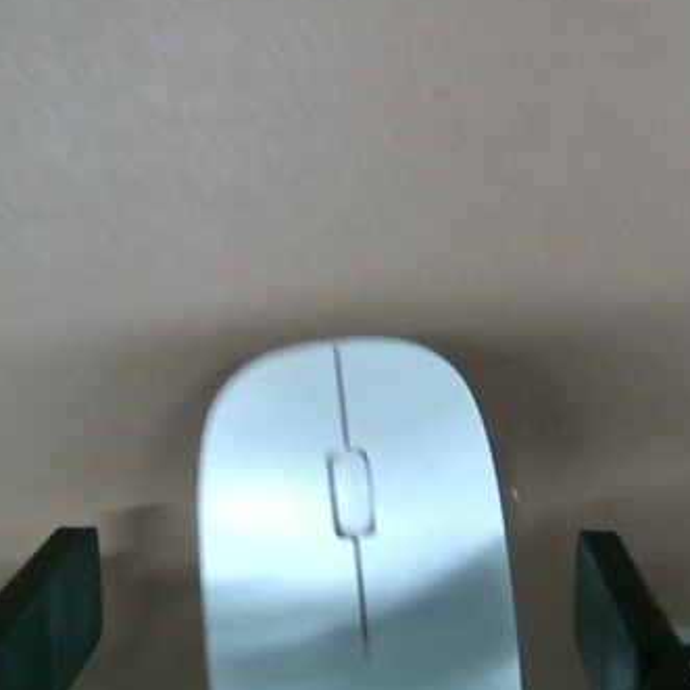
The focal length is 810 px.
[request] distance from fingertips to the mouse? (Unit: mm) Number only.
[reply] 18
